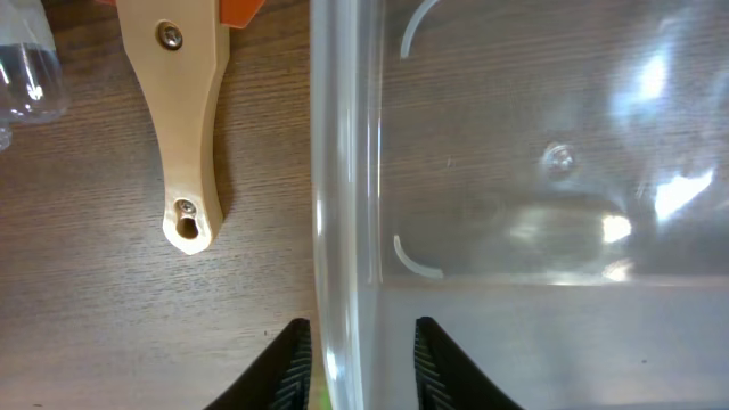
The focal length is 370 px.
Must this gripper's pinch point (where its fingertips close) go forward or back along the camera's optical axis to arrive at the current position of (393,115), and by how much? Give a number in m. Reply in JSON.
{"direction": "forward", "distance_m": 0.069}

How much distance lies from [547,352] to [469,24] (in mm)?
222

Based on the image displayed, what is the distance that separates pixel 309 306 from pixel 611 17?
21.0 centimetres

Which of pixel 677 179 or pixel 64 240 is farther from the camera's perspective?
pixel 64 240

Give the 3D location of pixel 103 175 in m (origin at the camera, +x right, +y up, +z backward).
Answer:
(-0.132, 0.015, -0.184)

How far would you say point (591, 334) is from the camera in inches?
9.59

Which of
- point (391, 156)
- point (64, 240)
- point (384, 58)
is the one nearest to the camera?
point (384, 58)

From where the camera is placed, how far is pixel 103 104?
0.163m

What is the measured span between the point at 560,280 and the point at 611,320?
55 mm

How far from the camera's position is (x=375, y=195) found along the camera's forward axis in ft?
0.614

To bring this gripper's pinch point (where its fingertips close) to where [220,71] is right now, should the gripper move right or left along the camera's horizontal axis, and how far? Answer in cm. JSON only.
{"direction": "left", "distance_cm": 5.7}

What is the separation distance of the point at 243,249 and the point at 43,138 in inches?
4.21

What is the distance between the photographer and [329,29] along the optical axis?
0.144m

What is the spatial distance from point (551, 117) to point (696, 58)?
0.189 ft

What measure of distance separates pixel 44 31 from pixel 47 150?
0.066 m

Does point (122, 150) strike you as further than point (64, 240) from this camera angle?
No

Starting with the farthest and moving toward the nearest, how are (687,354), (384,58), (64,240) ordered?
(687,354), (64,240), (384,58)

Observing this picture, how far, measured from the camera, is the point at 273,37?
0.148 m

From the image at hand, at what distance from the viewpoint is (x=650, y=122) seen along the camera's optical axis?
0.164 metres

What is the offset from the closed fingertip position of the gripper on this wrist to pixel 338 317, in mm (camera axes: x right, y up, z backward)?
(-13, -25, -100)

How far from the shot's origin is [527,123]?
0.166 meters

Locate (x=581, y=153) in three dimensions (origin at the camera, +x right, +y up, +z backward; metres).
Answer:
(0.102, 0.025, -0.173)

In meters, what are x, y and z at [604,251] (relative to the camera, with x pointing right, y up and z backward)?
(0.133, -0.025, -0.205)

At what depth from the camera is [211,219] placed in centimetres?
18.2

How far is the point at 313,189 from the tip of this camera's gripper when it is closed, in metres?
0.103

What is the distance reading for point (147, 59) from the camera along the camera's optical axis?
5.46 inches

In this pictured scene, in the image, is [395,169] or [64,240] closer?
[395,169]
